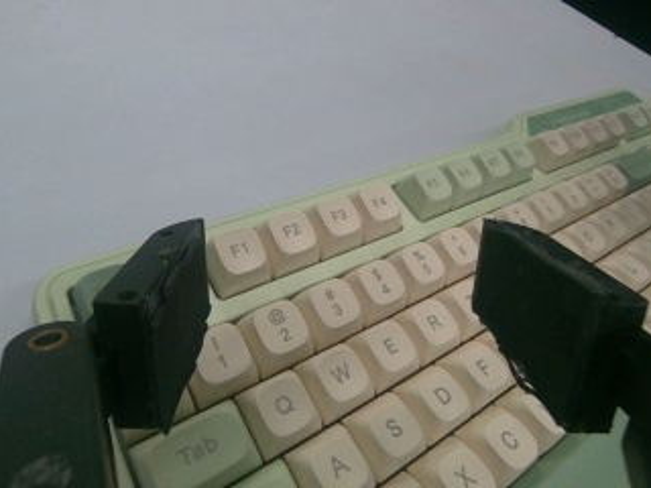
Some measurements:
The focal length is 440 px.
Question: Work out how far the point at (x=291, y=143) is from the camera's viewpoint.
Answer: Approx. 23.2 cm.

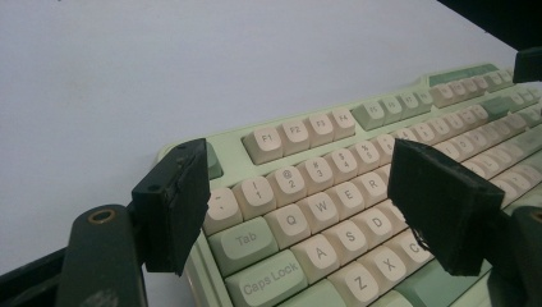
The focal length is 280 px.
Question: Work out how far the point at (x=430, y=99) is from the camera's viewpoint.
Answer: Approx. 21.5 cm.

